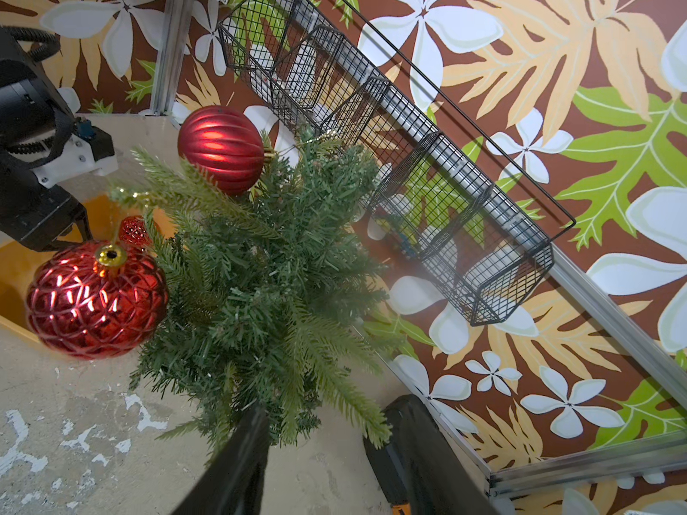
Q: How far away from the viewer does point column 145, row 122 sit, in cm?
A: about 68.1 cm
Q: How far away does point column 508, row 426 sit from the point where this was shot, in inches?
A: about 24.5 in
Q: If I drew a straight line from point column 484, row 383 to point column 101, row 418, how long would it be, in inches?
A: about 25.7 in
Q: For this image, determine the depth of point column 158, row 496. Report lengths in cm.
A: about 33.6 cm
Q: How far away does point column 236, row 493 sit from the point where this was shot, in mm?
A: about 67 mm
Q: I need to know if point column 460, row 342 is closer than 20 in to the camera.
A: no
